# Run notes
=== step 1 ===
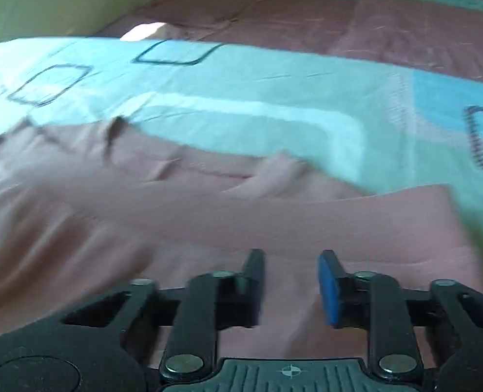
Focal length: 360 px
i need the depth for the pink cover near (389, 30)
103.3 centimeters
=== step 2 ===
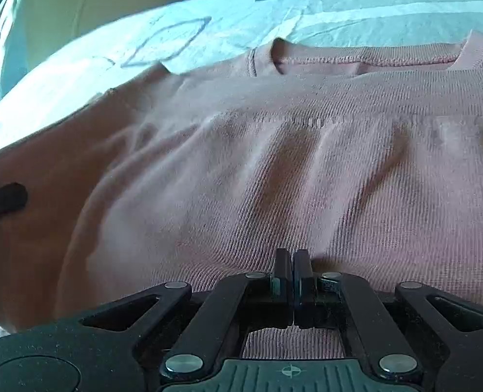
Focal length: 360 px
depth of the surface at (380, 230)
14.6 centimeters
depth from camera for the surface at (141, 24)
54.0 centimeters
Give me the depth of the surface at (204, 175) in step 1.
27.7 centimeters
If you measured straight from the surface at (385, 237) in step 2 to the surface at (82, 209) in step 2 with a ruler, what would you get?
19.4 centimeters
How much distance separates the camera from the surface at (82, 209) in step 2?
23.6 centimeters
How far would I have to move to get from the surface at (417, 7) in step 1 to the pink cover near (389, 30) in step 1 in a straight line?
41.5 centimeters
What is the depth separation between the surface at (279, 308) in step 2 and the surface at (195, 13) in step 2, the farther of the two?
37.2 centimeters
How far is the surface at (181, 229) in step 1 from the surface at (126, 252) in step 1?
3.9 centimeters
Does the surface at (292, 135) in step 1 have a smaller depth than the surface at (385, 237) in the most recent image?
no
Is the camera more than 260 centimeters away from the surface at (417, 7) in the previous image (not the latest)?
no
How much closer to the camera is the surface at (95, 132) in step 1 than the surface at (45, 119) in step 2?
12.0 centimeters
